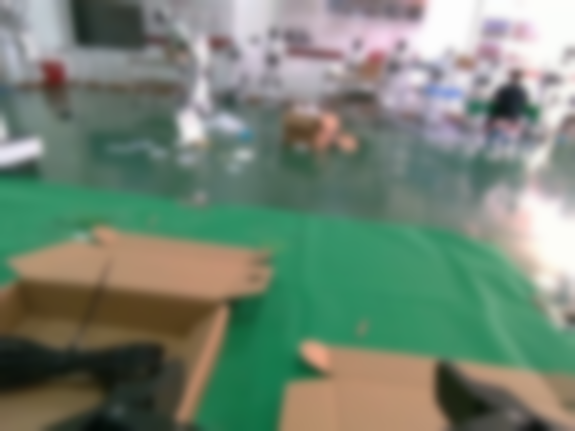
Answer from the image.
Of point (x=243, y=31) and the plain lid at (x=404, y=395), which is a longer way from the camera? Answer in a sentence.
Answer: Depth comparison of point (x=243, y=31) and the plain lid at (x=404, y=395): the farther is point (x=243, y=31).
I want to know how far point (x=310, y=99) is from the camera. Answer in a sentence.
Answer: The z-distance from the camera to point (x=310, y=99) is 5.59m.
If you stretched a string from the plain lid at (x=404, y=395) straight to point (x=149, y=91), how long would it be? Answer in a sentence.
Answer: Point (x=149, y=91) lies at a distance from the plain lid at (x=404, y=395) of about 6.35m.
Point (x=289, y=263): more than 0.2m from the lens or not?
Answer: Yep
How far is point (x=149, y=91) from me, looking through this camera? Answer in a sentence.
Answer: The z-distance from the camera to point (x=149, y=91) is 5.76m.
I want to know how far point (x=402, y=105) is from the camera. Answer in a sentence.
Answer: Measured from the camera, point (x=402, y=105) is 5.18m away.
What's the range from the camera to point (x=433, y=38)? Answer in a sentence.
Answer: The range from the camera to point (x=433, y=38) is 5.04m.
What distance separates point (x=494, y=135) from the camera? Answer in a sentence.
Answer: The camera is separated from point (x=494, y=135) by 4.80m.
